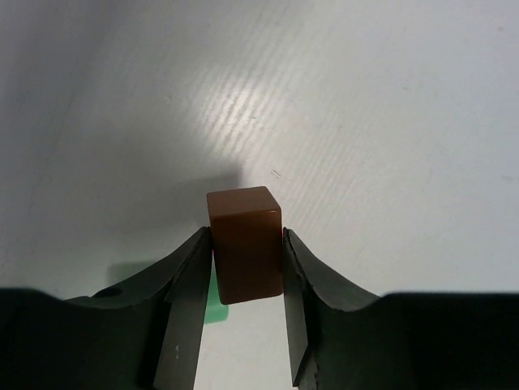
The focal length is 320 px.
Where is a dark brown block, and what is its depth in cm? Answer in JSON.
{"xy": [244, 215], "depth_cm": 12.8}
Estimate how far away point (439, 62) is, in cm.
19.4
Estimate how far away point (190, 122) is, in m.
0.163
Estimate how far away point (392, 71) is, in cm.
18.7
